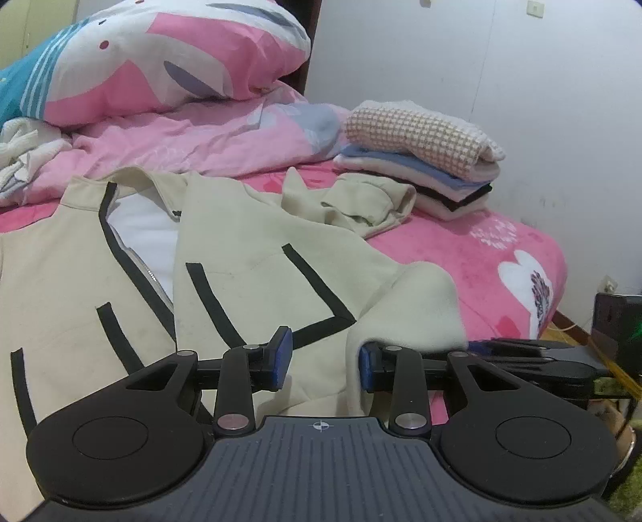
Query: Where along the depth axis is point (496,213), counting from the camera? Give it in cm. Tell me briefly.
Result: The depth of point (496,213) is 62.8 centimetres.
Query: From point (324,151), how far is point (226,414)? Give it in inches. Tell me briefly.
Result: Straight-line distance, point (324,151) to point (226,414): 26.6 inches.
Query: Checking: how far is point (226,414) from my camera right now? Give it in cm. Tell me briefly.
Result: Looking through the camera, point (226,414) is about 6.3 centimetres away.
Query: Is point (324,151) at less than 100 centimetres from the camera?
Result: yes
